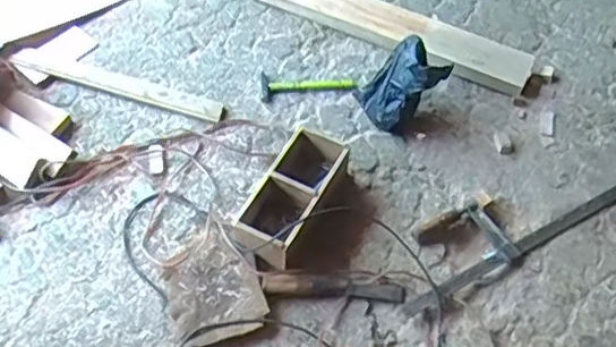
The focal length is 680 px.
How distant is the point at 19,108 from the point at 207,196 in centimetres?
50.5

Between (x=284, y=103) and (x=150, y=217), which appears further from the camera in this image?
(x=284, y=103)

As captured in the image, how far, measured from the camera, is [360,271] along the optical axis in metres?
1.395

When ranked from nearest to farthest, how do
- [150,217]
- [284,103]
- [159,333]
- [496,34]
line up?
1. [159,333]
2. [150,217]
3. [284,103]
4. [496,34]

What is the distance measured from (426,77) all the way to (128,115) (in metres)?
0.698

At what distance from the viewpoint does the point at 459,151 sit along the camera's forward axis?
5.252 feet

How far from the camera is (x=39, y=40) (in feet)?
5.517

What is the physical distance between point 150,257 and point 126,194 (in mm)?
173

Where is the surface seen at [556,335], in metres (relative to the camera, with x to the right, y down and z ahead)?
(0.484, 0.314, 1.326)

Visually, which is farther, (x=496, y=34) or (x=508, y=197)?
(x=496, y=34)

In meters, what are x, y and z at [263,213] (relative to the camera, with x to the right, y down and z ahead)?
(-0.093, 0.083, 1.406)

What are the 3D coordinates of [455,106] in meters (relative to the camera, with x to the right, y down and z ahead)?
(0.360, -0.164, 1.660)

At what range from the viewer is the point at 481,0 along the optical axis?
1842mm

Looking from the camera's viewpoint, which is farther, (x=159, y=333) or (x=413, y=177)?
(x=413, y=177)

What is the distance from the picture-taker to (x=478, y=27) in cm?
181.3

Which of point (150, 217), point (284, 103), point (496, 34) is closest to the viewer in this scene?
point (150, 217)

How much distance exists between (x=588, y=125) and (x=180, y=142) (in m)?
0.963

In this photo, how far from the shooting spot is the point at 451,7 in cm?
184.5

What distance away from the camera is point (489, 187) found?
151.9 centimetres

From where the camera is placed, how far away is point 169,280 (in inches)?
53.33

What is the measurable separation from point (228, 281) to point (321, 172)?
1.050ft

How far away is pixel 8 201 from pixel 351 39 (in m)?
0.914

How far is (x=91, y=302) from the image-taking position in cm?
134.9
